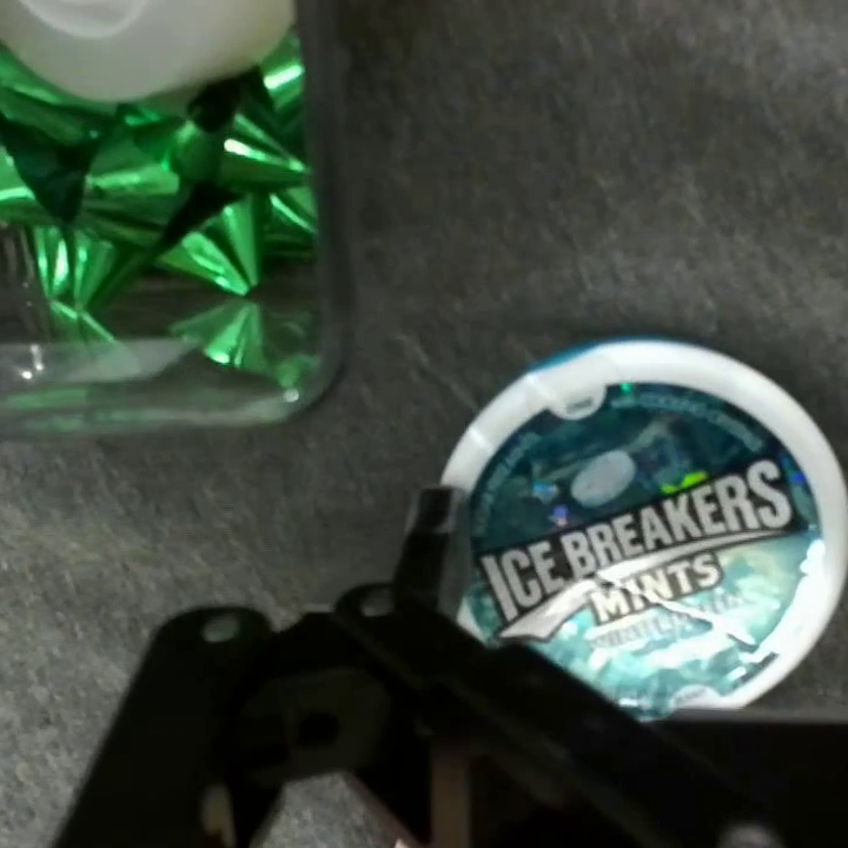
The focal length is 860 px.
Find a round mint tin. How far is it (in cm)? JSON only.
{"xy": [646, 469], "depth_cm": 15.4}
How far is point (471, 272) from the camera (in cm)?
16.3
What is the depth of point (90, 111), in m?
0.130
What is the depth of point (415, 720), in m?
0.100
